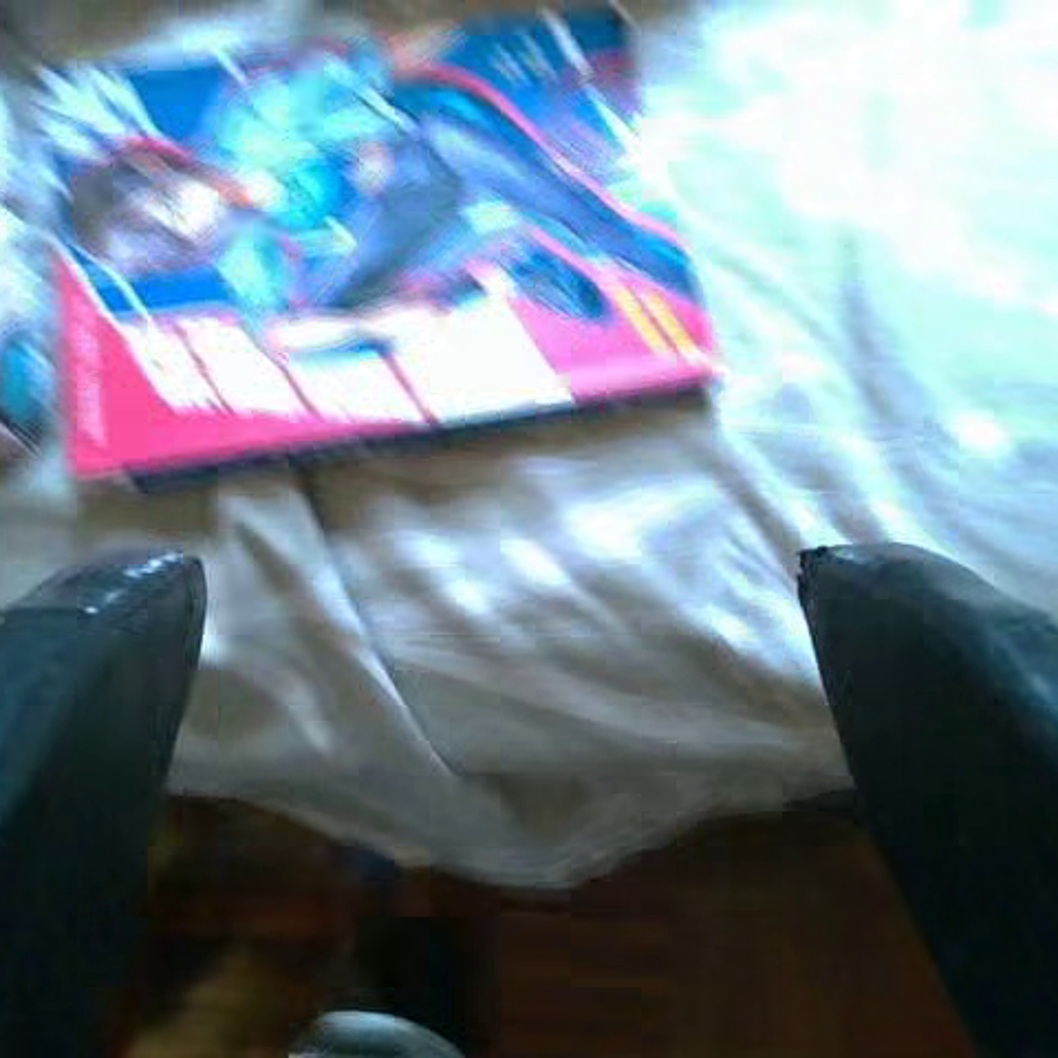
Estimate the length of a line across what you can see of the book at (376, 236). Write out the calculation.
Physical size ≈ 21.0 cm
Edge pixels: (56, 278), (664, 199)
Size in the image = √((664 − 56)² + (278 − 199)²) = 613 px
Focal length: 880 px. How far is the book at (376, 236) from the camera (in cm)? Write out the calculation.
Distance from the camera = focal length × physical size / size in the image = 880 × 21.0 / 613 = 30.1 cm
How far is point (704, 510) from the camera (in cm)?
28.3
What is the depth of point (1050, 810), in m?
0.06
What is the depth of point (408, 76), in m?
0.31
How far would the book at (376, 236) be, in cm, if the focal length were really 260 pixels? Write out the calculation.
Distance from the camera = focal length × physical size / size in the image = 260 × 21.0 / 613 = 8.9 cm
